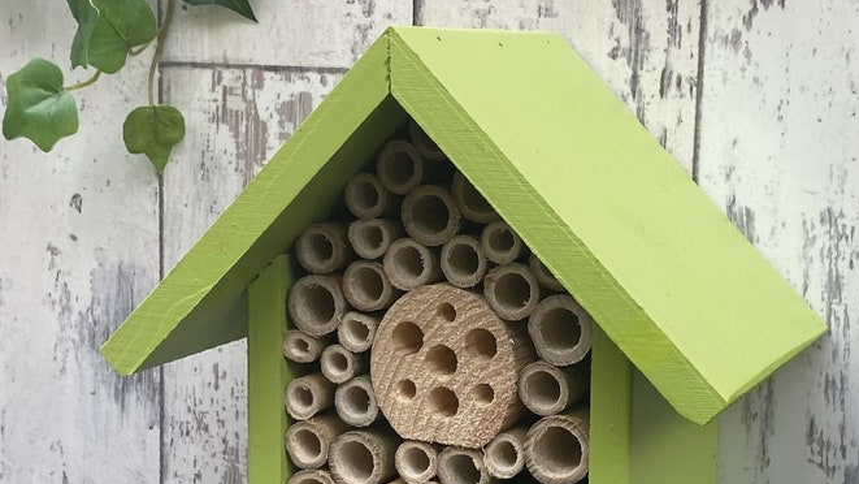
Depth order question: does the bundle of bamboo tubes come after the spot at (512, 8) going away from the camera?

no

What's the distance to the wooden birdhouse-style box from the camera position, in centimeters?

~51.8 cm

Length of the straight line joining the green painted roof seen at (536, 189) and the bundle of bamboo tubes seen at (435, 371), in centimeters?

~6.5 cm

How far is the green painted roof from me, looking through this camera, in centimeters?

~48.4 cm

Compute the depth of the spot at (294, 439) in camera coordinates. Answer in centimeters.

~53.6 cm

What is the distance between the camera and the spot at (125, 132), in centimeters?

~64.3 cm

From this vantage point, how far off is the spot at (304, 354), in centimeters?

~53.4 cm

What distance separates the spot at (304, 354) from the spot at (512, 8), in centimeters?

~13.6 cm

